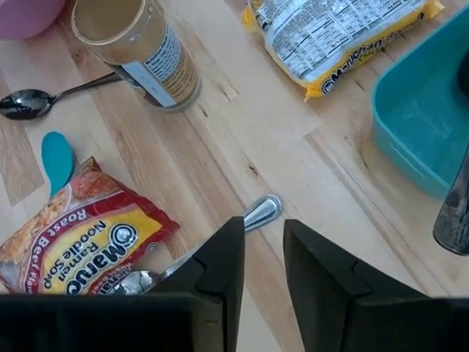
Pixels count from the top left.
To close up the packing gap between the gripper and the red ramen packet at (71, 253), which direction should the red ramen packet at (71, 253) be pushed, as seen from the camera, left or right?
Right
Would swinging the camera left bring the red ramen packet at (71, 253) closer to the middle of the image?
Yes
